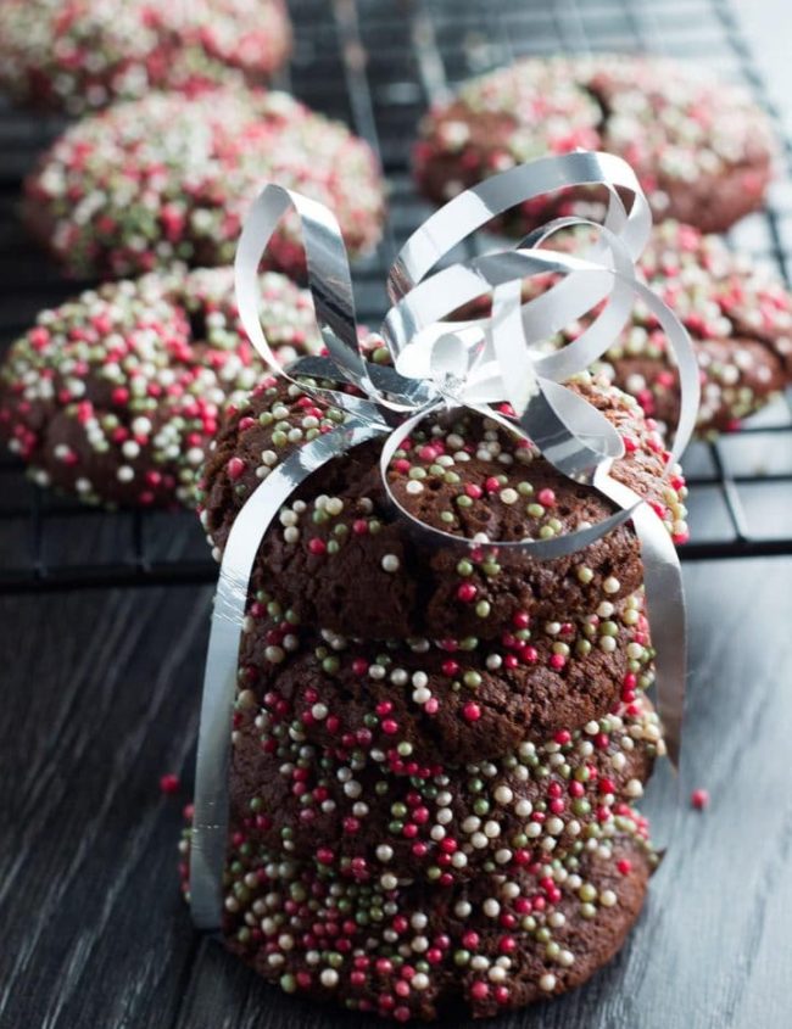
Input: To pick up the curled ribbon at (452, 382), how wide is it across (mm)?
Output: 68 millimeters or so.
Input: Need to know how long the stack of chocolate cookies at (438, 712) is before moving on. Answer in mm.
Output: It comes to about 80 millimeters.
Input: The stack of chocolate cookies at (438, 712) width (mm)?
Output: Around 56 millimeters, I'd say.
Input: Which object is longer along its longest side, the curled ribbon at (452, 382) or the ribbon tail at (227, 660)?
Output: The curled ribbon is the bigger object.
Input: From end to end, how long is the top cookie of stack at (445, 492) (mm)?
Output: Roughly 62 millimeters at its longest.
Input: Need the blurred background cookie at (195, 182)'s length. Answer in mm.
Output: Roughly 72 millimeters.
